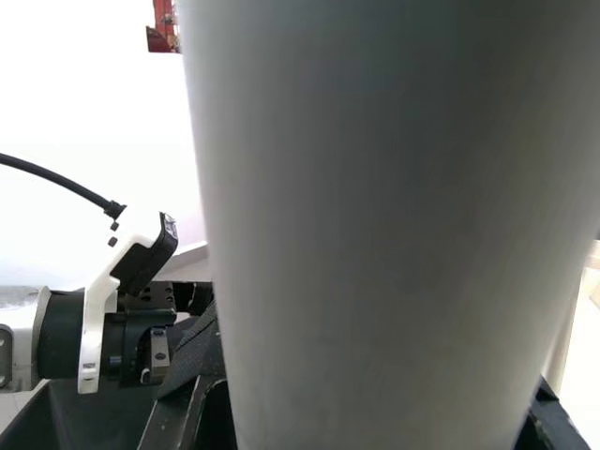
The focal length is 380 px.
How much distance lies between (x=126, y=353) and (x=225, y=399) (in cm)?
17.7

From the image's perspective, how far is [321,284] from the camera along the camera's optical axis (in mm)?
52

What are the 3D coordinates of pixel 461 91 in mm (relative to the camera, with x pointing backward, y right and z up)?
(-41, 18, 14)

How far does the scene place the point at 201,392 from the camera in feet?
0.208

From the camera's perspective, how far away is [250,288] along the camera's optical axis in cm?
5.8

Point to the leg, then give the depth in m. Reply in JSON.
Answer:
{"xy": [394, 235], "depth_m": 0.047}

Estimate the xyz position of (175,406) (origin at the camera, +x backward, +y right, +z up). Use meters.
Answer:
(-0.063, -0.021, -0.031)

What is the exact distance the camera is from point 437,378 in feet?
0.182

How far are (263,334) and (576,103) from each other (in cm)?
5.1

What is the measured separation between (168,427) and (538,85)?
0.229 ft

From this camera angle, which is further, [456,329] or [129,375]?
[129,375]

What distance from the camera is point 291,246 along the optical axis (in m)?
0.052

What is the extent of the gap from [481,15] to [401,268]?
3.0cm

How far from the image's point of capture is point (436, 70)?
4.1 cm

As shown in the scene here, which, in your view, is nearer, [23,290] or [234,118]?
[234,118]

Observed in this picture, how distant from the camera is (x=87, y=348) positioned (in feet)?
0.685

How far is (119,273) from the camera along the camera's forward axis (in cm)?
21.5

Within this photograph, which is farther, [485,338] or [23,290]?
[23,290]
